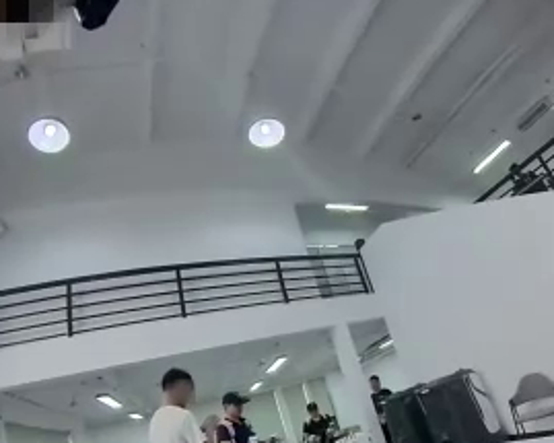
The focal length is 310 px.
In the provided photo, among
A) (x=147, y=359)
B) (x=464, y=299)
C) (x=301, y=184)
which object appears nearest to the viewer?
(x=464, y=299)

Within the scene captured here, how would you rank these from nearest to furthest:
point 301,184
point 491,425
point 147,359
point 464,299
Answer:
1. point 491,425
2. point 464,299
3. point 147,359
4. point 301,184

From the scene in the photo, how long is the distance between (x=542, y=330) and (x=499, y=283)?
73.8cm

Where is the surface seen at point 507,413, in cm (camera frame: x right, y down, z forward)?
(251.5, 199.1, 233.7)

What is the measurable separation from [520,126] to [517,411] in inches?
224.18

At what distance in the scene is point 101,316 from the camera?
3.955 m

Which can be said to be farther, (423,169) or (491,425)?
(423,169)

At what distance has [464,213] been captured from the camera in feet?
11.522

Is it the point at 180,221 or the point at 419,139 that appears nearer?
the point at 180,221

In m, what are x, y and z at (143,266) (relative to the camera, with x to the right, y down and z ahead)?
(-1.899, 0.552, 4.485)

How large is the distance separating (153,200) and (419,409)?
16.240 ft

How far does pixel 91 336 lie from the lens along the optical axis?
375.4cm

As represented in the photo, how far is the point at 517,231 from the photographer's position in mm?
2758

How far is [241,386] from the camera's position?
17.351 ft

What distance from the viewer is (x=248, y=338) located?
4189 millimetres

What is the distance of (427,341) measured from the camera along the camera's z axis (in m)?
3.690

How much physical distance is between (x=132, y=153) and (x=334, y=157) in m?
3.762

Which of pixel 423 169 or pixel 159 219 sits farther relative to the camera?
pixel 423 169

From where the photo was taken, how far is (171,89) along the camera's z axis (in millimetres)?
4973

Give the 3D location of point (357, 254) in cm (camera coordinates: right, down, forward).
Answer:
(142.0, 55.2, 553.4)

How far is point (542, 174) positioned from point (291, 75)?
4145 mm

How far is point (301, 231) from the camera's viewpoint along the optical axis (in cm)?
569.8

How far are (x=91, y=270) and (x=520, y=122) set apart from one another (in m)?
7.929
